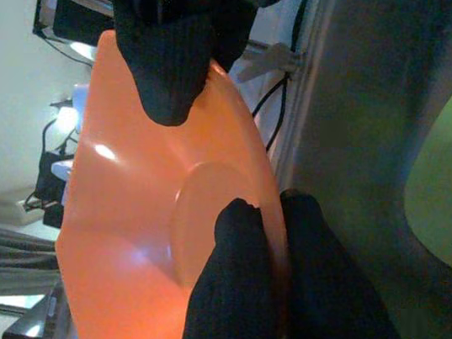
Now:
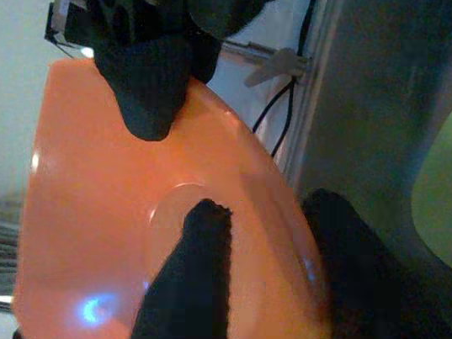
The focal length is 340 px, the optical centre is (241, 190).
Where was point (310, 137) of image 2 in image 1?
[303, 133]
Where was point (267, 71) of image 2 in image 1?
[259, 66]
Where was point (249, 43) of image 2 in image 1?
hidden
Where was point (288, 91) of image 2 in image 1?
[281, 87]
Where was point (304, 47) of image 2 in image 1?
[297, 43]
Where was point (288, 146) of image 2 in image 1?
[281, 142]
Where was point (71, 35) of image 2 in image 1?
[60, 30]
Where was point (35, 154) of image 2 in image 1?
moved
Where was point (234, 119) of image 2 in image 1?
moved
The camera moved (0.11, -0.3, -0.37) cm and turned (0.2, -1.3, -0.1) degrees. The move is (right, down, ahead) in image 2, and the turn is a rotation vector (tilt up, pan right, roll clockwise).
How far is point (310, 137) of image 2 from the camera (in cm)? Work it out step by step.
Match in image 1: (303, 133)
Lens distortion: small
Without the rotation = (303, 133) rotated by (-0.2, 1.3, 0.1) degrees = (311, 134)
Disparity in y = 134 − 137 = -3 px, too small to triangulate
Depth by eye ≈ 40.8 cm
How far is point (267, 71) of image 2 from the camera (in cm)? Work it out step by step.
Match in image 1: (259, 66)
Lens distortion: small
Without the rotation = (259, 66) rotated by (-0.2, 1.3, 0.1) degrees = (267, 67)
Disparity in y = 67 − 71 = -4 px, too small to triangulate
Depth by eye ≈ 41.1 cm
